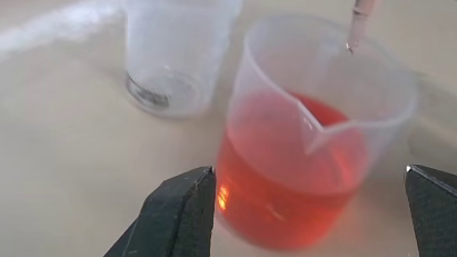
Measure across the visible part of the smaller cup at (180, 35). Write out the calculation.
Real span ≈ 6.6 cm
Edge pixels: (127, 35), (229, 35)
Span in the image = 229 − 127 = 102 px
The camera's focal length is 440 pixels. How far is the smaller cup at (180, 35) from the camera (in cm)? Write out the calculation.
Distance from the camera = focal length × real span ÷ span in the image = 440 × 6.6 ÷ 102 = 28.5 cm
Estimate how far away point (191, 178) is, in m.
0.09
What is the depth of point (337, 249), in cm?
26.0
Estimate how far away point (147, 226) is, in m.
0.07
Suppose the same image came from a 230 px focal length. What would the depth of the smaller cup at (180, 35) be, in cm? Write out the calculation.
Distance from the camera = focal length × real span ÷ span in the image = 230 × 6.6 ÷ 102 = 14.9 cm
